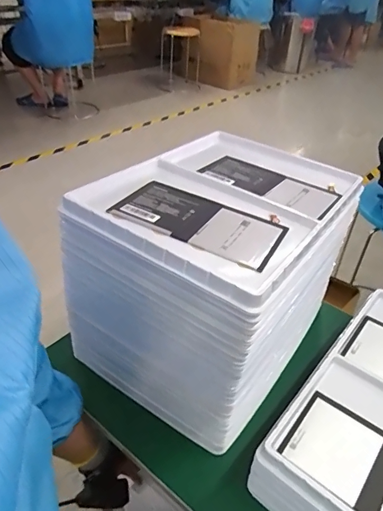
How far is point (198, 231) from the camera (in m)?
0.428
